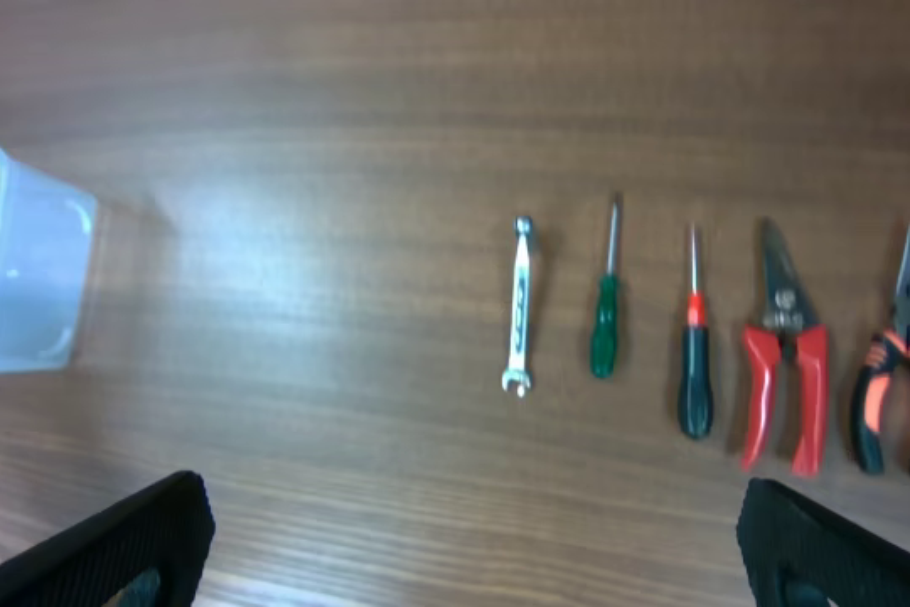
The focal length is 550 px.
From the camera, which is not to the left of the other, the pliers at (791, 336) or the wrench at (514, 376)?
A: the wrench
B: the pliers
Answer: B
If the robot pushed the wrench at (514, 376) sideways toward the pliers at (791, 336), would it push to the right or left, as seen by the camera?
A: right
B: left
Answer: A
